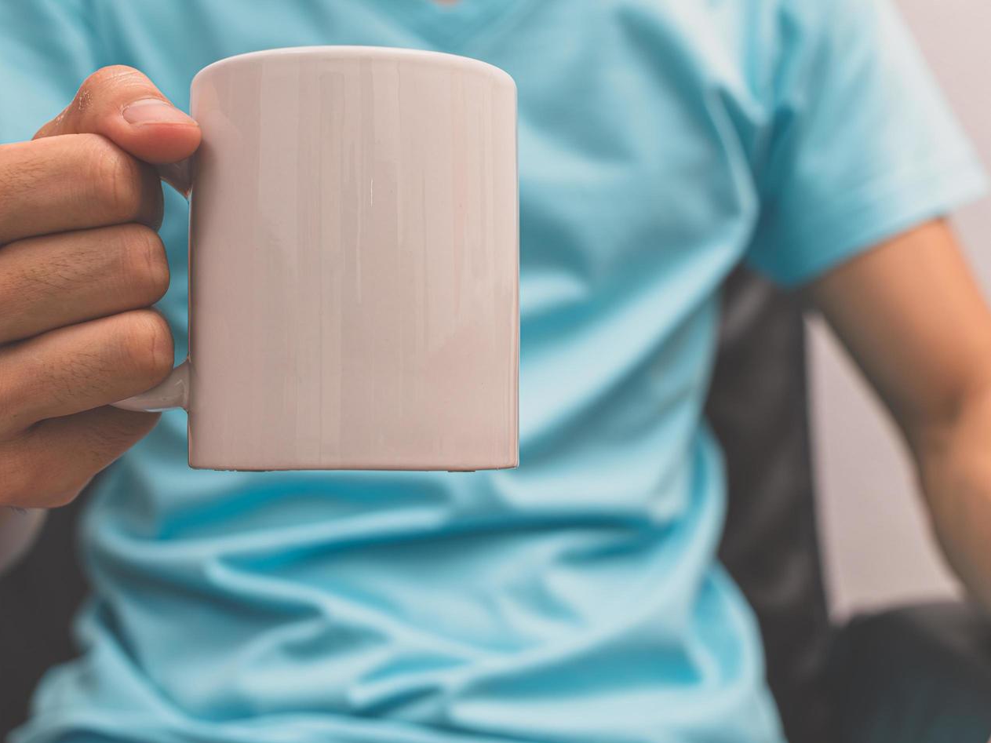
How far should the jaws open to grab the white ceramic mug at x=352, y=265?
Approx. 7.7 cm.
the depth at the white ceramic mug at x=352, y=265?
Approx. 33.1 cm.
